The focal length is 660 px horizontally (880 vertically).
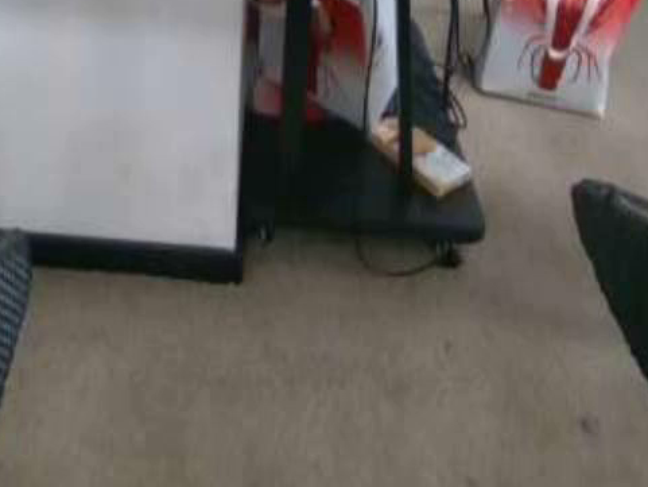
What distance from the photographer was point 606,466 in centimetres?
96.3

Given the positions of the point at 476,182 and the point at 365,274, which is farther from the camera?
the point at 476,182

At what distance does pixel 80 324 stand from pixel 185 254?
184 millimetres

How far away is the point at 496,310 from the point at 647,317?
1064 millimetres

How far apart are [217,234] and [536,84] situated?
2.986 feet

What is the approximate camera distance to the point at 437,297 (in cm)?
113.7

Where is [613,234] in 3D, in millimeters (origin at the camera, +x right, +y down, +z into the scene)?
(47, -1, 114)

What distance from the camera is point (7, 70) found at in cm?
88.8

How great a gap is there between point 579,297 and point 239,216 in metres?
0.595

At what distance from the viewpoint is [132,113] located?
93.7 cm

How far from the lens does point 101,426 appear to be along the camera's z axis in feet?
2.854

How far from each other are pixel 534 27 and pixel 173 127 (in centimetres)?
94.7

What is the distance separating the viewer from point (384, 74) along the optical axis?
112.2 cm

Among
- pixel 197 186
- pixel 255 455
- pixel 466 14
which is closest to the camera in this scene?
pixel 255 455

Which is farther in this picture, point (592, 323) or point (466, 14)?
point (466, 14)

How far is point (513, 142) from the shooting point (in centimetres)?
151.2

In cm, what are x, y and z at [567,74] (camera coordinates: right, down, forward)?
(56.4, -29.5, 157.7)

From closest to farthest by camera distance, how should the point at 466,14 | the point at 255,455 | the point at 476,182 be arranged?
the point at 255,455
the point at 476,182
the point at 466,14

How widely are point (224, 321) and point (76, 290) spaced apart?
24.2 cm

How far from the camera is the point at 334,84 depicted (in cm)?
120.1

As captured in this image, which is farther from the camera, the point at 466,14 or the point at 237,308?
the point at 466,14

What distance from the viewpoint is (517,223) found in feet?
4.301

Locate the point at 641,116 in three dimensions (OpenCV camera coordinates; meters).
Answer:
(0.767, -0.233, 1.672)
